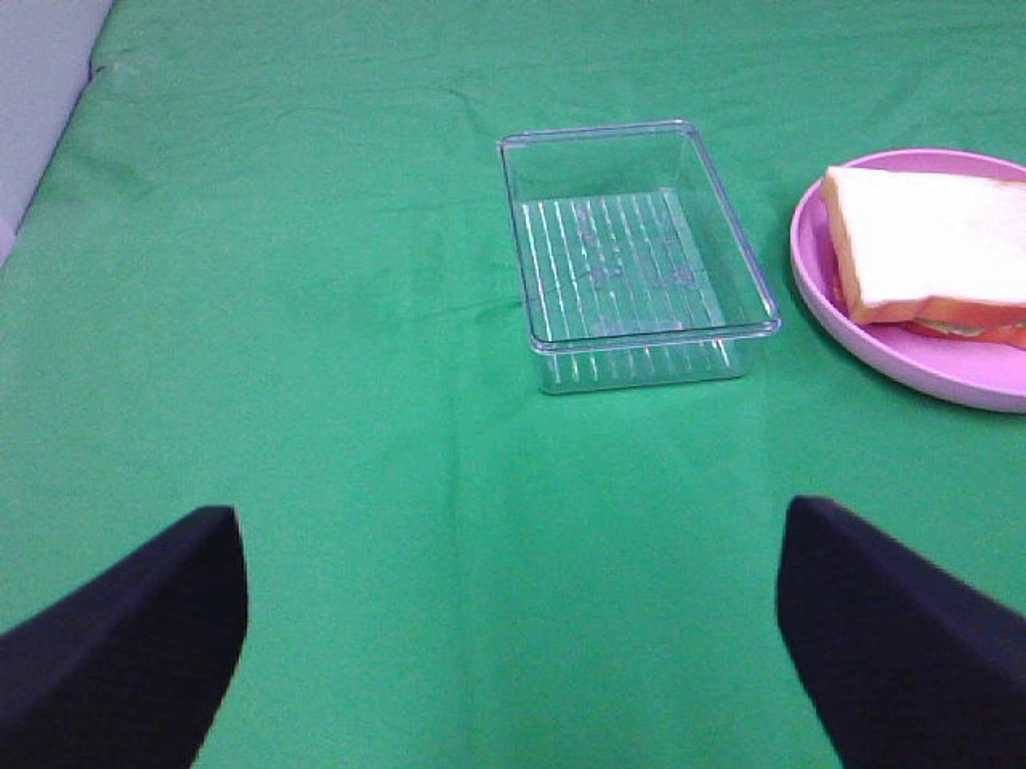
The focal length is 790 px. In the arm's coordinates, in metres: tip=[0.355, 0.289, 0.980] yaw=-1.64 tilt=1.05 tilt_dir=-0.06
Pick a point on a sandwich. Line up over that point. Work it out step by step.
Sandwich: at (940, 244)
Where the gripper would land: below the image
Offset right in the image ≈ 0.248 m
Offset up in the image ≈ 0.284 m
Image right, in the arm's axes = (cos(yaw), sin(yaw)) = (cos(-1.64), sin(-1.64)) = (-0.069, -0.998)
Image up, in the arm's axes = (-sin(yaw), cos(yaw)) = (0.998, -0.069)
Move = offset right × image right + offset up × image up = 0.248 × (-0.069, -0.998) + 0.284 × (0.998, -0.069) = (0.266, -0.267) m
Target = tip + move = (0.355, 0.289) + (0.266, -0.267) = (0.621, 0.022) m
Distance to move = √(0.266² + (-0.267)²) = 0.377 m
Lined up before the move (within 0.02 m)? 0.377 ≥ 0.02, so no
